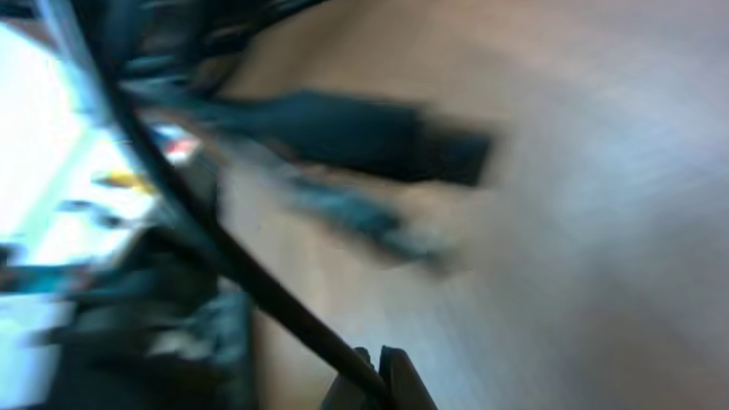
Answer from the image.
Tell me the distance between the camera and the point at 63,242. about 220.2 cm
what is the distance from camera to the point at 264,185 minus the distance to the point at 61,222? about -153.6 cm
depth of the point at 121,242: about 211.9 cm
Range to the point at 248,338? about 42.8 cm
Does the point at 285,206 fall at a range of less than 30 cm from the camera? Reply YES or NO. NO
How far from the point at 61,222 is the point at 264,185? about 206.2 cm
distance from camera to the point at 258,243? about 55.7 cm
